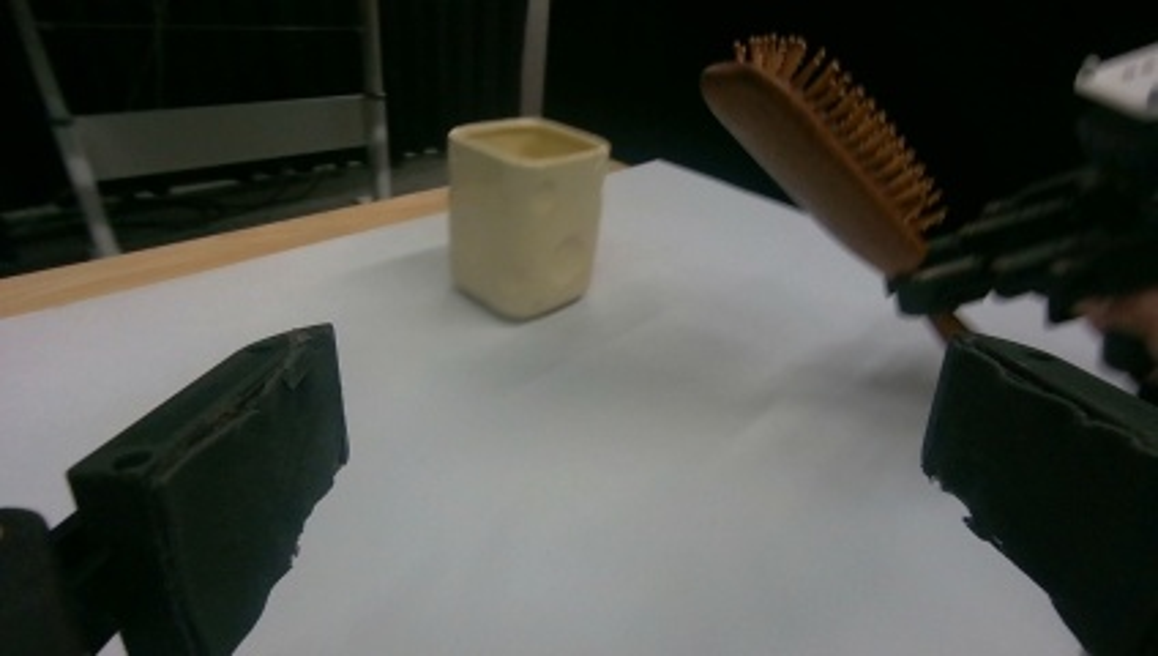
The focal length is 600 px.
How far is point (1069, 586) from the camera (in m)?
0.07
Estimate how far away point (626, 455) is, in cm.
30.3
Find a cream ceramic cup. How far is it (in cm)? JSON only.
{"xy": [528, 162], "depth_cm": 33.4}
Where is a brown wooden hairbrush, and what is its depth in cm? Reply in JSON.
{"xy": [807, 121], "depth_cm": 26.4}
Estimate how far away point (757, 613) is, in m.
0.24
